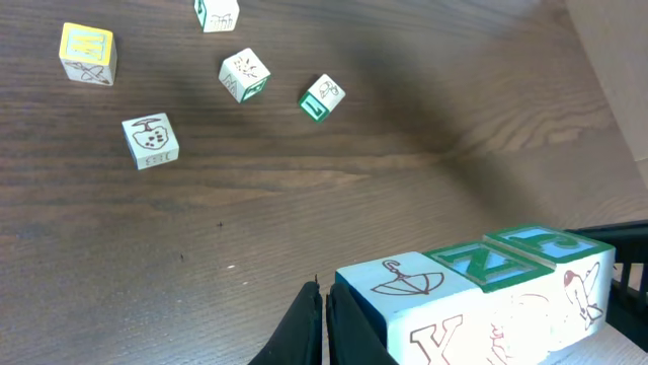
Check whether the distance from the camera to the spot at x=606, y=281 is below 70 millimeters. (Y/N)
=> N.
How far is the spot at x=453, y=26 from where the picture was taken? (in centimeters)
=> 49.2 centimeters.
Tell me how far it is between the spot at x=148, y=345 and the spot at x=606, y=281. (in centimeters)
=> 26.3 centimeters.
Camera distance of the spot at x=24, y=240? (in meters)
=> 0.214 meters.
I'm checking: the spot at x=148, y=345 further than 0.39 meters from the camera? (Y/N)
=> N.
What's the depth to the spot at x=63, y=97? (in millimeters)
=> 244 millimeters.
